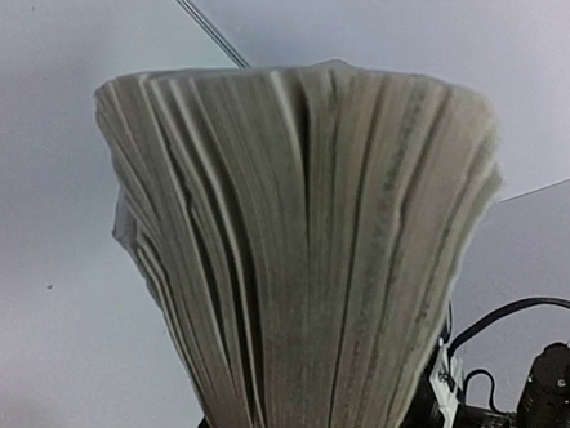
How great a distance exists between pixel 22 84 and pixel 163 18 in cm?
22.2

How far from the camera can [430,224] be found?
0.053 metres

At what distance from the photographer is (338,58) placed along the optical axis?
61.5cm

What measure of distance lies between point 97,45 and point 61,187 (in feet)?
0.478

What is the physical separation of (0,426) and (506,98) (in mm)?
784

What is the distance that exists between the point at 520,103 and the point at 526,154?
0.503ft

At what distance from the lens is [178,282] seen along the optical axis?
60 mm

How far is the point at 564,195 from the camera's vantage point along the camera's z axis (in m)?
0.855

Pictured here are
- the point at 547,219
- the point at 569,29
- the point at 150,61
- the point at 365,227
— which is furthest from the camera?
the point at 547,219

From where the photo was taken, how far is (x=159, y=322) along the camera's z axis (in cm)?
34.5

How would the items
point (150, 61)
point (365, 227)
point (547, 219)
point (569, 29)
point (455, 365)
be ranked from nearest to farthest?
point (365, 227), point (455, 365), point (150, 61), point (569, 29), point (547, 219)

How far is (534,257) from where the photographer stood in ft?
2.756

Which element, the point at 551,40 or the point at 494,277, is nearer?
the point at 551,40

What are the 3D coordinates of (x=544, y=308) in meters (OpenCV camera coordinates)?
(0.527, 0.206, 0.779)

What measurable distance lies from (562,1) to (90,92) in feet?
2.046

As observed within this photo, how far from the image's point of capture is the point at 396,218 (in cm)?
5.3

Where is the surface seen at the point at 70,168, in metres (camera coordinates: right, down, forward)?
(-0.164, -0.032, 0.306)

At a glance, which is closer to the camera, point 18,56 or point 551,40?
point 18,56

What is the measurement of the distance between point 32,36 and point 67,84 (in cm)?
5.0

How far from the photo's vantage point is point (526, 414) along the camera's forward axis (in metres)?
0.264

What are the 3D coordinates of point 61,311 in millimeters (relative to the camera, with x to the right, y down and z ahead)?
(-153, 69, 271)

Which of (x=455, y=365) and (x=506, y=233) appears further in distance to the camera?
(x=506, y=233)

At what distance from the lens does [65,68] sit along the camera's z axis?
31.9 cm
